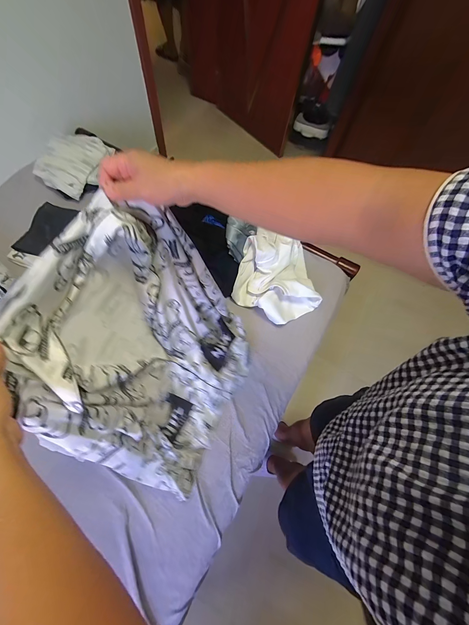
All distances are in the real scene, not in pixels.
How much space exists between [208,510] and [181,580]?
0.554ft

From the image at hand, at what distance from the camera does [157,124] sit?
1.880 metres

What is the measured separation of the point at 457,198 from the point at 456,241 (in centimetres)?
3.4

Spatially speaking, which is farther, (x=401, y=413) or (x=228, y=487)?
(x=228, y=487)

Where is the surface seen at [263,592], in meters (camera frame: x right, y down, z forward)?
(0.123, 1.189, 0.950)

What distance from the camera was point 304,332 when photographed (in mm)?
935

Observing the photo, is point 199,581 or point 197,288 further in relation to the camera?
point 199,581

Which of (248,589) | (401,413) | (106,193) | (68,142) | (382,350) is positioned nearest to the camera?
(401,413)

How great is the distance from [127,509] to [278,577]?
854mm

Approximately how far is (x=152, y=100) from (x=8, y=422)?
88.36 inches

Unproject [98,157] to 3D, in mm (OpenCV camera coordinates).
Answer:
(-625, -700, 1154)

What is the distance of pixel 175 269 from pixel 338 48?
2127mm

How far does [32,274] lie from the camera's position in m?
0.274

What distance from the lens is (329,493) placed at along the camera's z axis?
290mm

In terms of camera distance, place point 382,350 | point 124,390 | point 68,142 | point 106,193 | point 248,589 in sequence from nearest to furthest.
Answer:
point 106,193
point 124,390
point 248,589
point 68,142
point 382,350

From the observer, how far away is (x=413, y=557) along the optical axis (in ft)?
0.551

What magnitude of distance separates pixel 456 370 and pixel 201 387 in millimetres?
574

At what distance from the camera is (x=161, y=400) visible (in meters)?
0.587

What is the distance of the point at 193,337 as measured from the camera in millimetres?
611

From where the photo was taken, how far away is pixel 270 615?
0.902 meters

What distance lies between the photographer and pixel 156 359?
0.554 m

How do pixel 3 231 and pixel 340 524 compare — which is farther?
pixel 3 231

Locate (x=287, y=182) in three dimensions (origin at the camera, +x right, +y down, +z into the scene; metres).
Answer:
(0.059, -0.144, 0.293)
